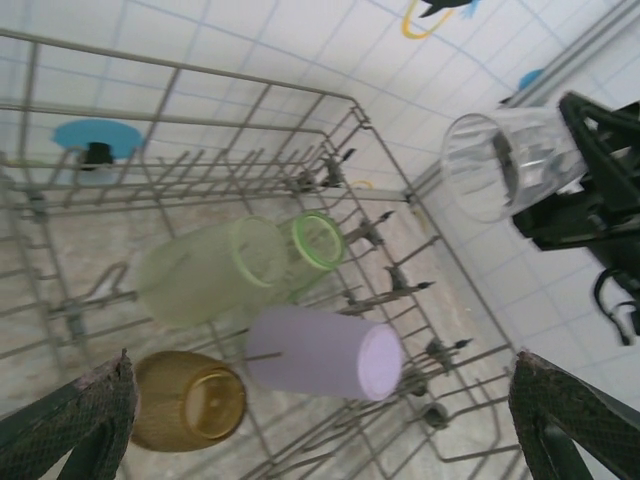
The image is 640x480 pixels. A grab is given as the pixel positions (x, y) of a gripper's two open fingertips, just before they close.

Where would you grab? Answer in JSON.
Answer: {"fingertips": [[161, 348], [234, 451]]}

